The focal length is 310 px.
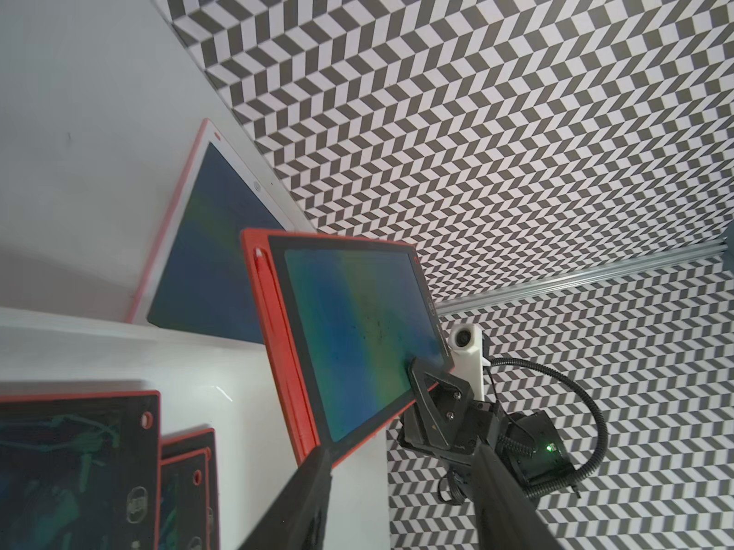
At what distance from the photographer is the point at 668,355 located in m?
0.683

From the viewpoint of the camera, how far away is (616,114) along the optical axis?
476 mm

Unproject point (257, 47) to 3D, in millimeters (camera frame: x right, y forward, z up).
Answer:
(-133, 398, 260)

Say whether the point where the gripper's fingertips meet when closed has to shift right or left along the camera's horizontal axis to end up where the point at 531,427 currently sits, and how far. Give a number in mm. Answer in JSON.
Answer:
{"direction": "right", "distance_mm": 171}

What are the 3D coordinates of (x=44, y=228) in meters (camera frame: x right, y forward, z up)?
(-0.230, 0.234, 0.030)

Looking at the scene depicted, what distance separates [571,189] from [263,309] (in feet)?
2.092

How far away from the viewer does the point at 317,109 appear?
45.8 centimetres

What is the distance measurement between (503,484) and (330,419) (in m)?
0.136

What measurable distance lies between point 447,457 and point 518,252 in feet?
1.938

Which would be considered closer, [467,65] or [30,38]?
[30,38]

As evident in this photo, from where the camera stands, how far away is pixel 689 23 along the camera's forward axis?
0.387 metres

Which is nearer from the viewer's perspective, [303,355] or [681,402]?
[303,355]

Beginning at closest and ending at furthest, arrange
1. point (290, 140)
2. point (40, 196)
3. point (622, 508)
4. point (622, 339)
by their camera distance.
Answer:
point (40, 196)
point (290, 140)
point (622, 508)
point (622, 339)

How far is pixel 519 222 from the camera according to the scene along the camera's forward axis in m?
0.652

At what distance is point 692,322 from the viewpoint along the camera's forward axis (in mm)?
692

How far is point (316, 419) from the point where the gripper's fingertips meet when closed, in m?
0.099

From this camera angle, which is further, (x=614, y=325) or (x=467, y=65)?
(x=614, y=325)

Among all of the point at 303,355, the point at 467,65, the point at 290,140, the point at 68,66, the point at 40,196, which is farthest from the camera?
the point at 290,140

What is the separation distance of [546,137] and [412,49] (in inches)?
10.40

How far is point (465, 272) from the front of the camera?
0.794 metres

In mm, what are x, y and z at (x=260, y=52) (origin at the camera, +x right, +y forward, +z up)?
(-131, 403, 257)

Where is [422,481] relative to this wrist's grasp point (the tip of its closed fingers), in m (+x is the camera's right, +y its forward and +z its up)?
(0.137, 0.664, -0.438)

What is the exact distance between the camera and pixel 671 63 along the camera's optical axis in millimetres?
422

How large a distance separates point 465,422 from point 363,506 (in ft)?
1.542

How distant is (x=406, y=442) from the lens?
1.021 feet

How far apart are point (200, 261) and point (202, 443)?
0.176 metres

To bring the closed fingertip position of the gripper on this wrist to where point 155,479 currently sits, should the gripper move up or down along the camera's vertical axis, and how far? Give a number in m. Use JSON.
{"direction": "down", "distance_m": 0.093}
